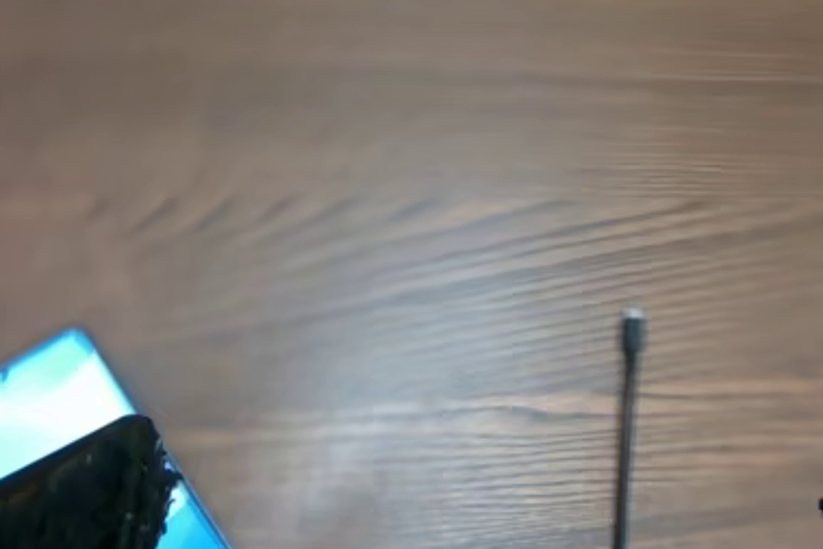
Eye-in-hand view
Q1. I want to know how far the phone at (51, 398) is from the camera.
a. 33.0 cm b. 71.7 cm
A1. a

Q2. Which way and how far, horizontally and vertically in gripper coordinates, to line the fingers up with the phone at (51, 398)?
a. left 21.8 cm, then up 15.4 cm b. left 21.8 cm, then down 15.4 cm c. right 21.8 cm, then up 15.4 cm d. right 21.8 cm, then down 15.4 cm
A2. b

